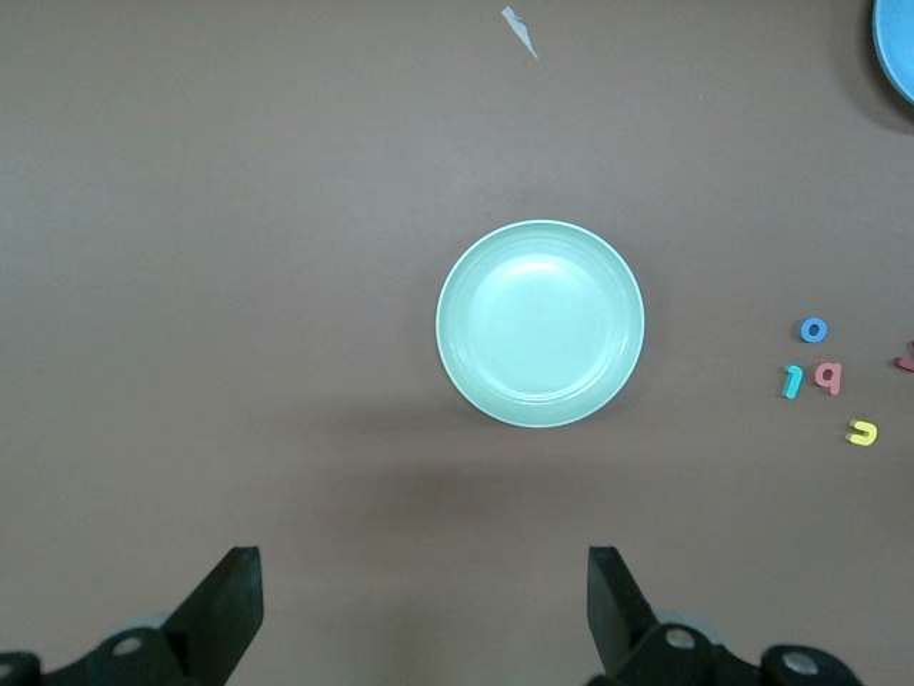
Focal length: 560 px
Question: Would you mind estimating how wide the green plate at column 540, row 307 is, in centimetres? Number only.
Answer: 19.6

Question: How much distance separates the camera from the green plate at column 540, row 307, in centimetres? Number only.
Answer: 53.8

